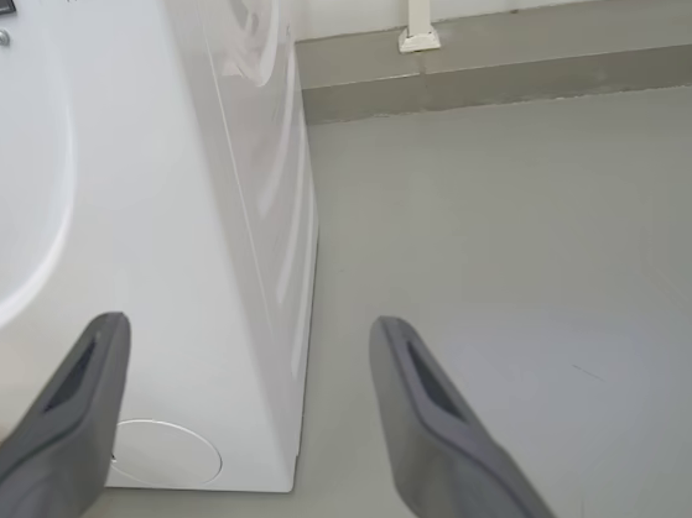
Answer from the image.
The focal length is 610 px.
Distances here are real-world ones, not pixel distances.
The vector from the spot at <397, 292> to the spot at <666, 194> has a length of 38 cm.
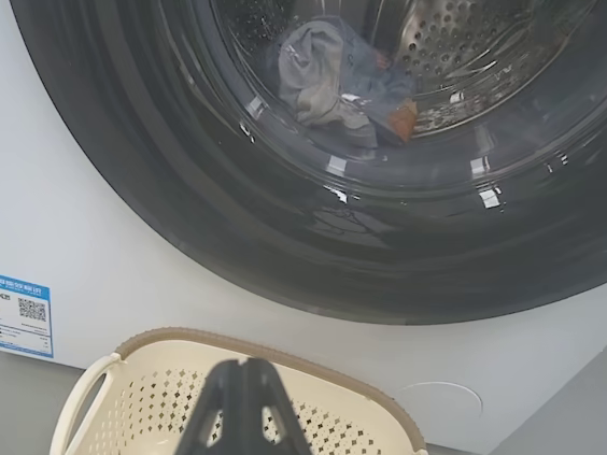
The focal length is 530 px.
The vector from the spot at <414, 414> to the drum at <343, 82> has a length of 35 cm.
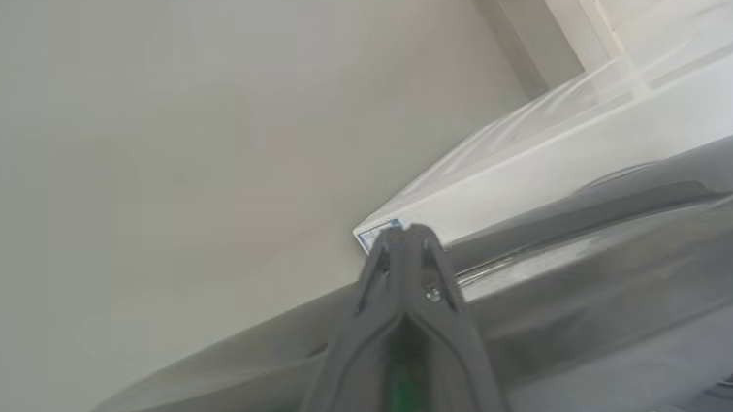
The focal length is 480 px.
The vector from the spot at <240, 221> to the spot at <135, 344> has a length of 18 cm.
